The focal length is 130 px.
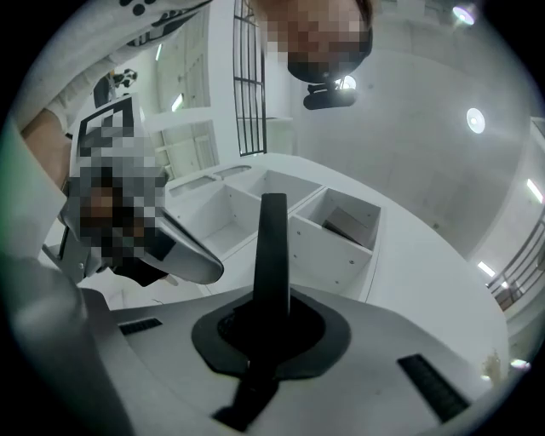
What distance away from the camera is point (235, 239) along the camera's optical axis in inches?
25.88

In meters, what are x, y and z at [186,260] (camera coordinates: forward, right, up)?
(0.079, -0.061, -0.032)

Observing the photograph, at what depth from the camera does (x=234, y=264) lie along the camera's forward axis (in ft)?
0.985

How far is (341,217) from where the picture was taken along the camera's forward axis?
1.223ft

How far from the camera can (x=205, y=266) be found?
0.092 metres

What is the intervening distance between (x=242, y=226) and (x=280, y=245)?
0.661 metres

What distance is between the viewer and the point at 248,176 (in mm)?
747

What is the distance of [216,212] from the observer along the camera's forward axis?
0.666 meters

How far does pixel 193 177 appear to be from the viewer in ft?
2.418

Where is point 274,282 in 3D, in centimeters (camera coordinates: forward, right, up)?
(7.8, 0.1, -4.4)

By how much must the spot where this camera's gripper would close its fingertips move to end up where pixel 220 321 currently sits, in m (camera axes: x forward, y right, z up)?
(-0.054, -0.020, -0.002)

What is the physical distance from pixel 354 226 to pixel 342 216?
0.159 ft

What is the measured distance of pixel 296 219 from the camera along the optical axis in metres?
0.428

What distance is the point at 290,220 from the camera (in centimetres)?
44.4

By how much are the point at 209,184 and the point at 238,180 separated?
0.165 meters

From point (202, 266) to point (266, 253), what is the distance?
0.053 metres

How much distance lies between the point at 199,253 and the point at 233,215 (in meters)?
0.675

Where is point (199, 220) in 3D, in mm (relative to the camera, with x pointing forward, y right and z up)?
(609, -377, -28)

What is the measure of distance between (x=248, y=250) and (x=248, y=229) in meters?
0.383
